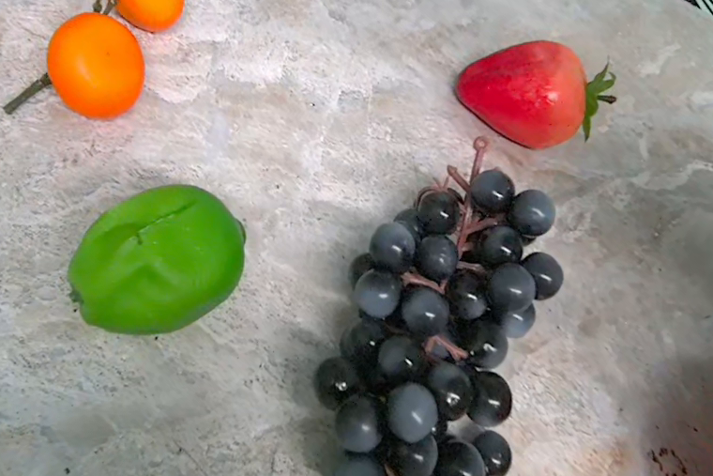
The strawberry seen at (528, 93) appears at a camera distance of 355 millimeters.
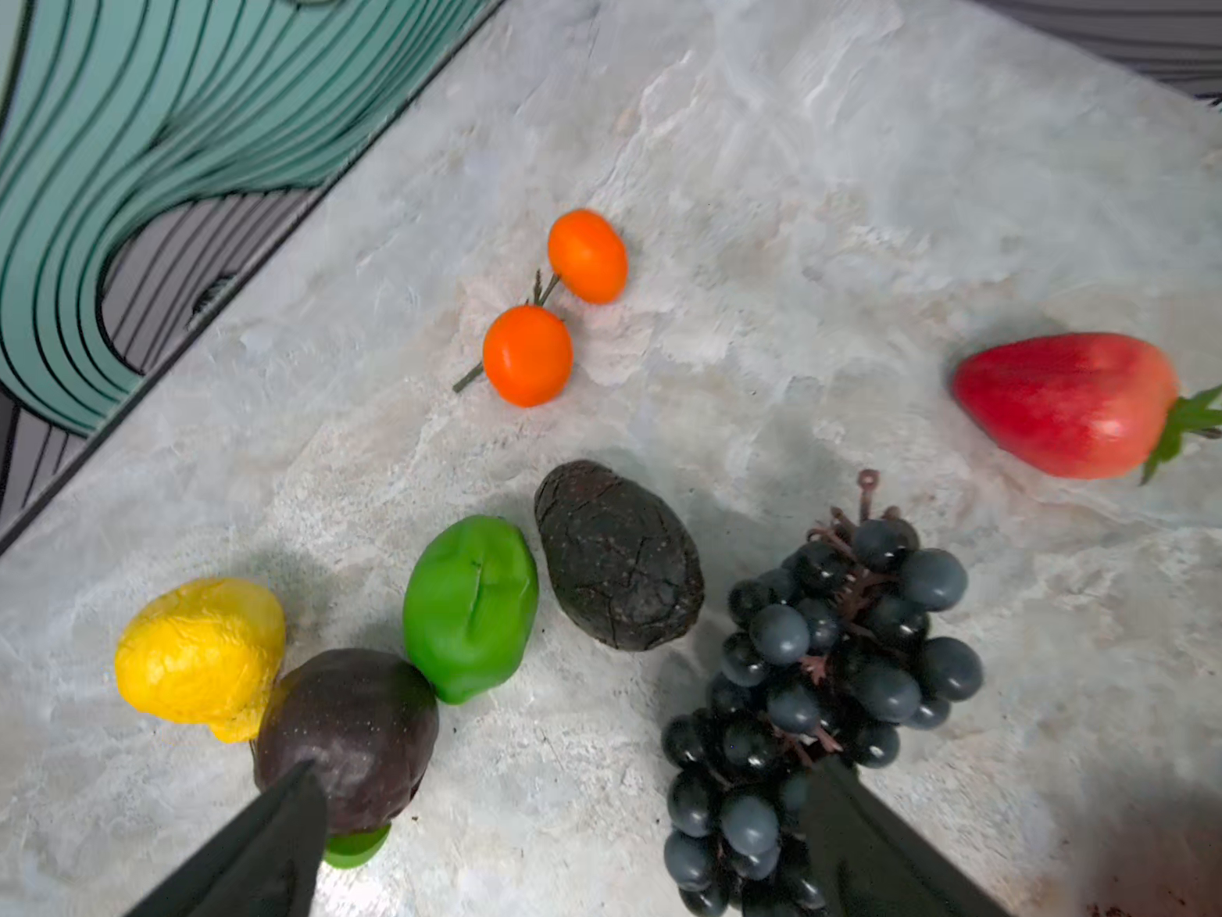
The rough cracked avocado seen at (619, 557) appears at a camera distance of 186 millimeters.
